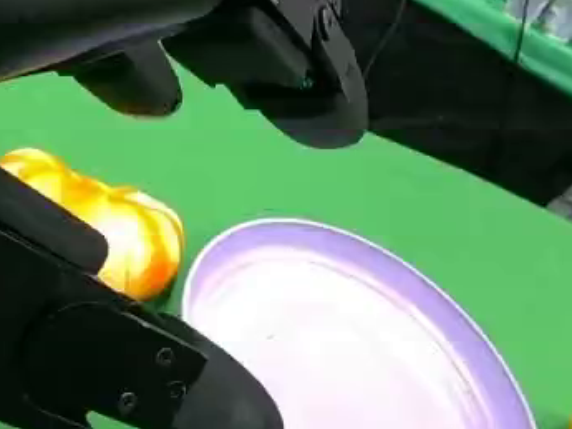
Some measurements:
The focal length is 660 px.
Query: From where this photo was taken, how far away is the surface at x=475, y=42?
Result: approximately 36.0 in
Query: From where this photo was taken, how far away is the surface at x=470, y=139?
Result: approximately 39.1 in
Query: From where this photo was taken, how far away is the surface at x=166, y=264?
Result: approximately 12.7 in
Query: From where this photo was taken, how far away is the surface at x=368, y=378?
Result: approximately 13.8 in
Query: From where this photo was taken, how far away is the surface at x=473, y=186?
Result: approximately 24.7 in
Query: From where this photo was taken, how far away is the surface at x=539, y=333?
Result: approximately 18.4 in
